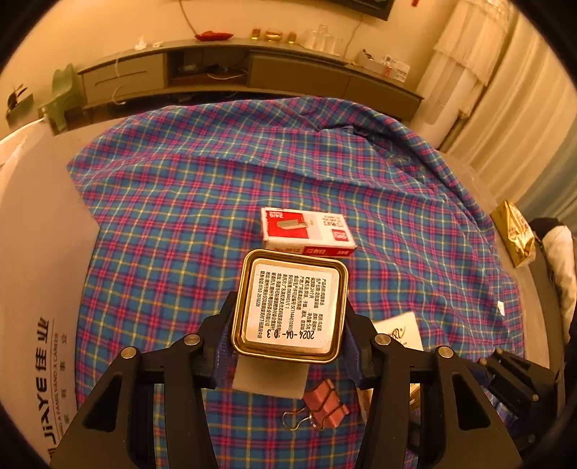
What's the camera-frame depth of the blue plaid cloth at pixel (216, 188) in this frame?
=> 8.0 inches
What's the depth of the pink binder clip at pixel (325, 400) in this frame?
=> 4.3 inches
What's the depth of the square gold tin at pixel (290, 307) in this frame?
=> 3.4 inches
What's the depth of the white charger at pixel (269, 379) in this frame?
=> 4.2 inches
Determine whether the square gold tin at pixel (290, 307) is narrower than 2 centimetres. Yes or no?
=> no
